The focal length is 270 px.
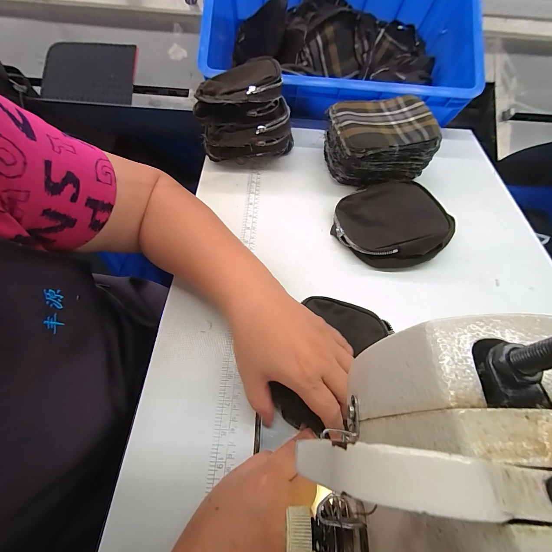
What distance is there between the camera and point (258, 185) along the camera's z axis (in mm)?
443

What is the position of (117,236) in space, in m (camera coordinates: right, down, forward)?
(-0.179, -0.044, 0.301)

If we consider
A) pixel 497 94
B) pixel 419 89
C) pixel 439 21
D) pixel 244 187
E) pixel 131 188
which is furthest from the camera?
pixel 497 94

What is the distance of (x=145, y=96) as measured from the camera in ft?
2.213

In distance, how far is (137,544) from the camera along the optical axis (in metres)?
0.213

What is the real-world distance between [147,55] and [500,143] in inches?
37.64

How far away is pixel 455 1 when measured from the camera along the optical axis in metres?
0.607

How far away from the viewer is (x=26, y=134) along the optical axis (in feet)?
0.664

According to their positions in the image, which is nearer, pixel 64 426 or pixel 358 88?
pixel 64 426

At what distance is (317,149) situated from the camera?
50.5cm

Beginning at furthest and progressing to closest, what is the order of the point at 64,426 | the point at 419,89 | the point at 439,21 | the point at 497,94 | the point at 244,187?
the point at 497,94, the point at 439,21, the point at 419,89, the point at 244,187, the point at 64,426

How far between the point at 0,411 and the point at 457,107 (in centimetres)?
76.5

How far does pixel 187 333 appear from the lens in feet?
1.006

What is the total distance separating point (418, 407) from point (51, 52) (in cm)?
103.7

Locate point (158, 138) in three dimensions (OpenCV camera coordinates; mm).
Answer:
(-264, -307, 597)

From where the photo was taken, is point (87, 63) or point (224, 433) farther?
point (87, 63)

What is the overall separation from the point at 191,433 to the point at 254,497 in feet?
0.335

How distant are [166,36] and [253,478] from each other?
957 mm

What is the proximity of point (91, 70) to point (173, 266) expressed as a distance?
712mm

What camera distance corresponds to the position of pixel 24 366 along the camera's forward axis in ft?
0.656

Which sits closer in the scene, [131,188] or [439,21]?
[131,188]

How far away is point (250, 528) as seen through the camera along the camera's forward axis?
16.9 cm

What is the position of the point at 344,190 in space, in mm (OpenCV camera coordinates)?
(114, -143, 446)
